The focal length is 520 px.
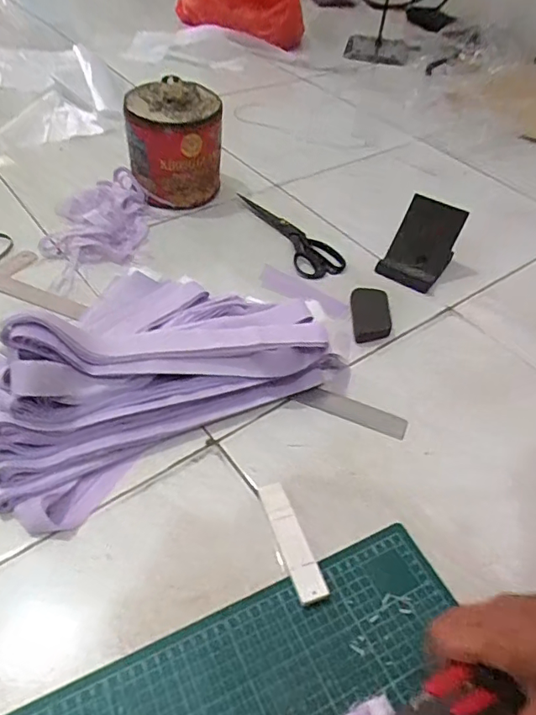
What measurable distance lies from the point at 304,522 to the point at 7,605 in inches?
10.34

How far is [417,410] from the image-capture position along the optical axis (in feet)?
1.99

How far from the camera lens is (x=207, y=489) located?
0.52 m

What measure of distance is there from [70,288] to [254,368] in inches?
12.06

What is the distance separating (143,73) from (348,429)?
3.800ft

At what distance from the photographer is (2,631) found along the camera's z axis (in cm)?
41.7

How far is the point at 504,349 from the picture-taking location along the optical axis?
69.9 cm

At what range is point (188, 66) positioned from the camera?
1251 mm

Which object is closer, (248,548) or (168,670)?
(168,670)

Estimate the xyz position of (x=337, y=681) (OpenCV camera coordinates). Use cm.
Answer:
(5.5, 25.5, 41.1)

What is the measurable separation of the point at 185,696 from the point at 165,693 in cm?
1.5

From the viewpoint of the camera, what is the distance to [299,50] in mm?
1337

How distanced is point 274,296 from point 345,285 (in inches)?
4.45

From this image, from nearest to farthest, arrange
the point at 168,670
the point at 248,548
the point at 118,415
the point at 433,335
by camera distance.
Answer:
the point at 168,670, the point at 248,548, the point at 118,415, the point at 433,335

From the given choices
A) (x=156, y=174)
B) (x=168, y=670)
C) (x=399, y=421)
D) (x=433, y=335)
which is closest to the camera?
(x=168, y=670)

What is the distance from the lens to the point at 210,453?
547 millimetres

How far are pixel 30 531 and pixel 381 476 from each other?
1.126ft

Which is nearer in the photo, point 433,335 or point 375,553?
point 375,553

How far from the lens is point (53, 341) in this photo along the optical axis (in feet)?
1.68

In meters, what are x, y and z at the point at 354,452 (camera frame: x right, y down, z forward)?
(0.093, 0.102, 0.562)

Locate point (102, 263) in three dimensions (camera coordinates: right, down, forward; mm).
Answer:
(-236, -133, 741)

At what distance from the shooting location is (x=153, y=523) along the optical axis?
490 millimetres

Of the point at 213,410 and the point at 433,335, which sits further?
the point at 433,335
